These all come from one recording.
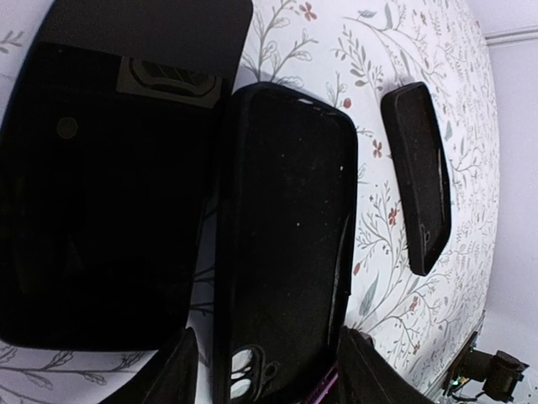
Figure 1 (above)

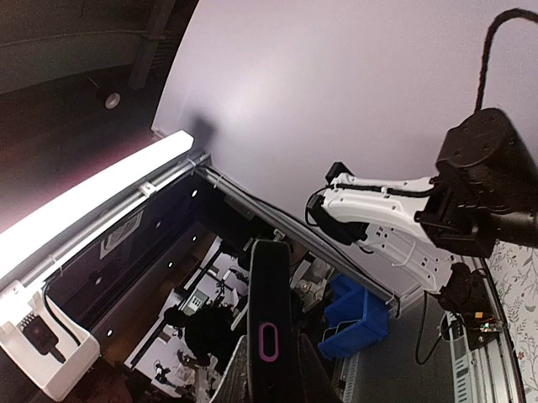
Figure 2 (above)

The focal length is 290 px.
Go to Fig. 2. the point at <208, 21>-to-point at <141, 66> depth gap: 67.7 in
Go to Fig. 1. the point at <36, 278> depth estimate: 2.5 in
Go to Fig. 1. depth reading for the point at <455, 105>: 11.0 in
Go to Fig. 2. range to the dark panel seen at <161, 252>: 197.5 in
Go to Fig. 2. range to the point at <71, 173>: 98.7 in
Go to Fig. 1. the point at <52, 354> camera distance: 2.7 in
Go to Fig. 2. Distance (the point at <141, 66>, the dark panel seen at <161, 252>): 141.5 in
